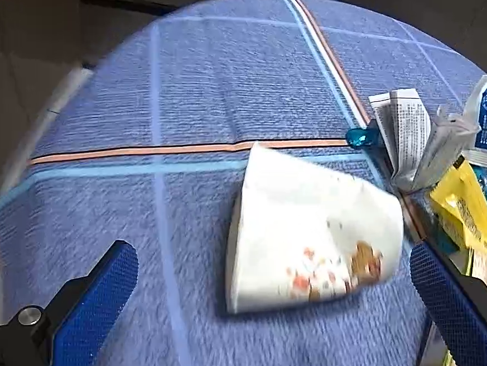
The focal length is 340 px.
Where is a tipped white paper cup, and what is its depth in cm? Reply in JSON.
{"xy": [313, 236], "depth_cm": 15.6}
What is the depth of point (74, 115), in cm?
21.2
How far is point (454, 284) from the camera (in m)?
0.084
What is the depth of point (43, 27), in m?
0.654
